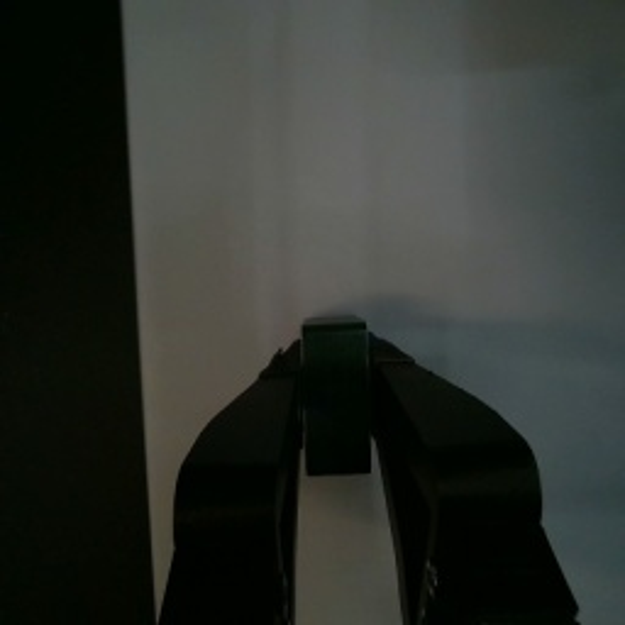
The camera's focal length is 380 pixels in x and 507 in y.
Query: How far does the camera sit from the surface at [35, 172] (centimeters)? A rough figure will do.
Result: Somewhere near 17 centimeters.
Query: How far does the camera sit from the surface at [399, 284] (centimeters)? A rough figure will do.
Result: Somewhere near 15 centimeters.
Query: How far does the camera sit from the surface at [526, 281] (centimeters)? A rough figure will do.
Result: Somewhere near 15 centimeters.
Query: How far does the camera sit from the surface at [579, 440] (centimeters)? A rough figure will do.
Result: Somewhere near 15 centimeters.
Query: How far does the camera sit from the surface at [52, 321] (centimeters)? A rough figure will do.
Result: Somewhere near 17 centimeters.
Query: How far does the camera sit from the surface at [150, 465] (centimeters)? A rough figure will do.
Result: Somewhere near 17 centimeters.
